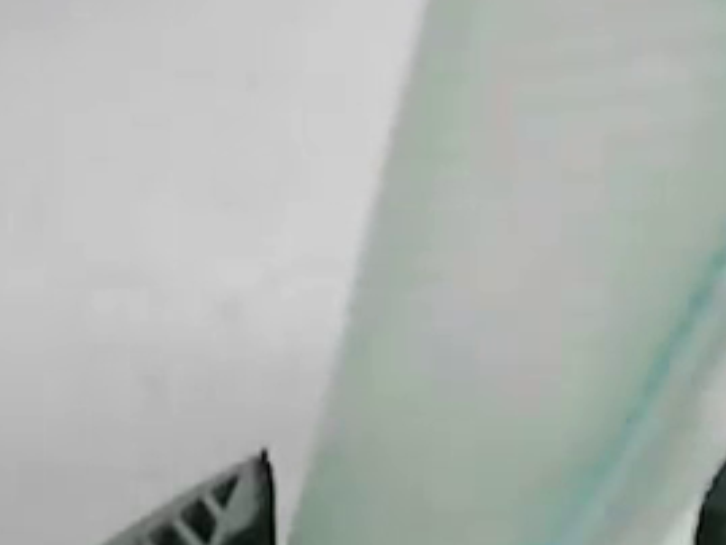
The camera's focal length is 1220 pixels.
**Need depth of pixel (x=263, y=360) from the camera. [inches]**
11.8

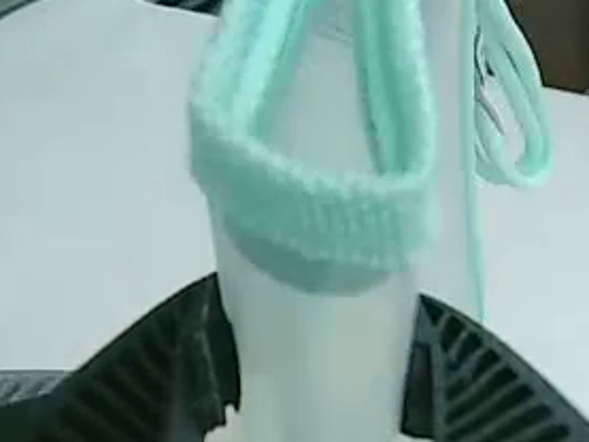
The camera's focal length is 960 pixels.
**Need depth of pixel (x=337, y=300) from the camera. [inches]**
4.7

